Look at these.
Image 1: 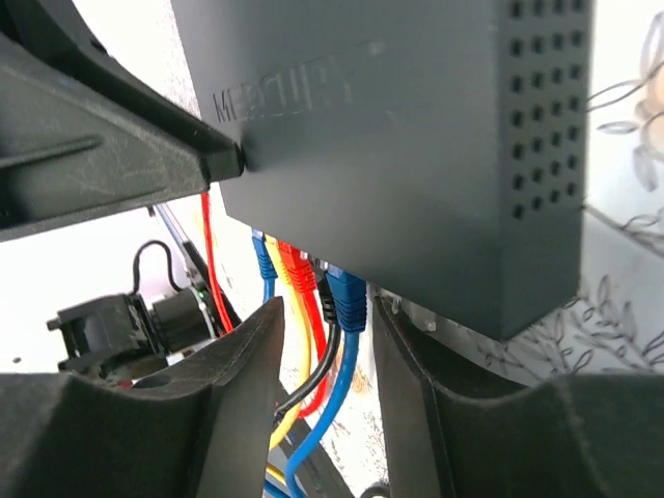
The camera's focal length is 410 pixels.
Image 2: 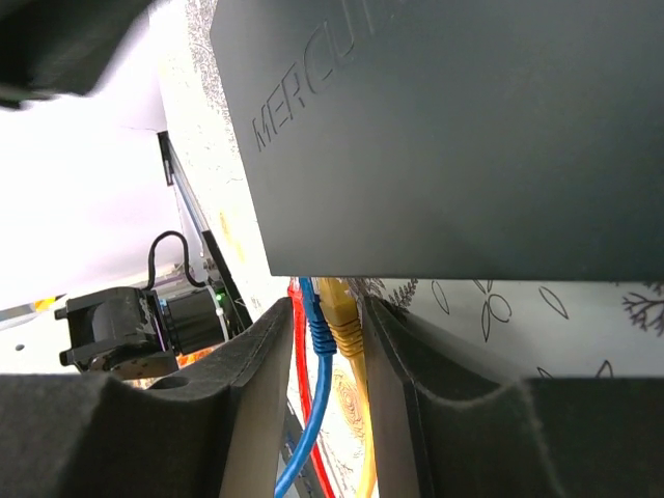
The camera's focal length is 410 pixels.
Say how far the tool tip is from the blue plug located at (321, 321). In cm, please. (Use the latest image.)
1.5 cm, roughly.

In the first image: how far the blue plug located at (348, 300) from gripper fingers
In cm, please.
It measures 0.9 cm.

